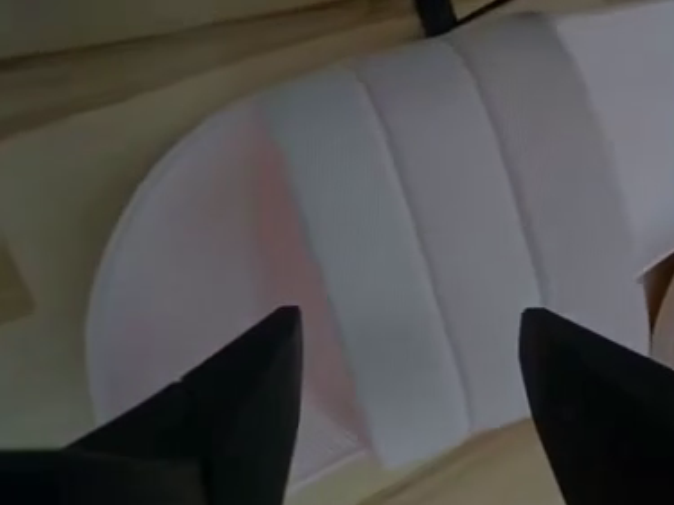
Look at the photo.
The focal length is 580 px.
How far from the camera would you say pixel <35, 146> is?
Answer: Roughly 15.2cm from the viewpoint.
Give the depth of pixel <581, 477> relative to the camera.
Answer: Around 8.2cm.
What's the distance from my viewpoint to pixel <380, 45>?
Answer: Approximately 18.3cm.
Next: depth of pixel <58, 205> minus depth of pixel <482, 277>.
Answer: 2.2cm behind.
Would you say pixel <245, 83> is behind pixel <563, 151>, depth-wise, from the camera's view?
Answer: yes
